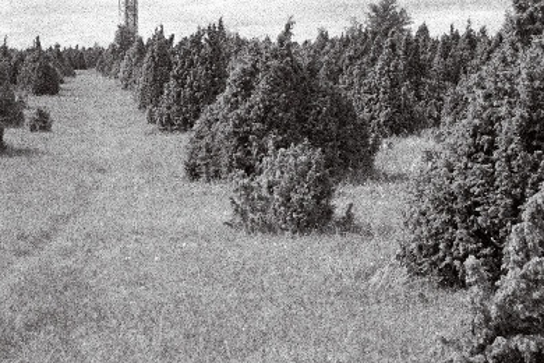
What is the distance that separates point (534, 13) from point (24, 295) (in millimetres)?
11803

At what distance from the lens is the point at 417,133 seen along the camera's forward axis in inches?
1613

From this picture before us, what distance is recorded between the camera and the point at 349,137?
25.4 meters

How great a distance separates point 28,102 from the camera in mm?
63281

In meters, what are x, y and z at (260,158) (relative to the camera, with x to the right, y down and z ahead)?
(-0.43, -0.78, 23.51)

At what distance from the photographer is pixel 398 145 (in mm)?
36528

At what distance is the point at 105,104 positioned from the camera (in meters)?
64.5

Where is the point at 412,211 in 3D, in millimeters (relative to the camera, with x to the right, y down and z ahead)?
(2822, 615, 13835)

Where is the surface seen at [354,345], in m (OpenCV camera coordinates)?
(1.30, 2.59, 10.69)

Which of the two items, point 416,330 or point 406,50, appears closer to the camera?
point 416,330

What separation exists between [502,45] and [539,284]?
777 cm

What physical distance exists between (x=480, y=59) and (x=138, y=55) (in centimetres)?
5191

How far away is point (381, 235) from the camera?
1732cm

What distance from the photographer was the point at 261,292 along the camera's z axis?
1338 centimetres

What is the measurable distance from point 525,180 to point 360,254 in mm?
4400

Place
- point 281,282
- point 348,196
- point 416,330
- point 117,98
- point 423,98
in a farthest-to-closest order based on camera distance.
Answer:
1. point 117,98
2. point 423,98
3. point 348,196
4. point 281,282
5. point 416,330

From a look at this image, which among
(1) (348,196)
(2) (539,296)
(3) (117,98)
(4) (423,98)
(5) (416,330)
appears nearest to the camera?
(2) (539,296)

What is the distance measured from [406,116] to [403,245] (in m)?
27.6

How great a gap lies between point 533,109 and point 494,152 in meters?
1.04

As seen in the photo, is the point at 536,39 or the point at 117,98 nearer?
the point at 536,39

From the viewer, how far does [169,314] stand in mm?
12077

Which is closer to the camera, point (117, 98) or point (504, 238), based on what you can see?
point (504, 238)

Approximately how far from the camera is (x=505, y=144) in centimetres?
1271
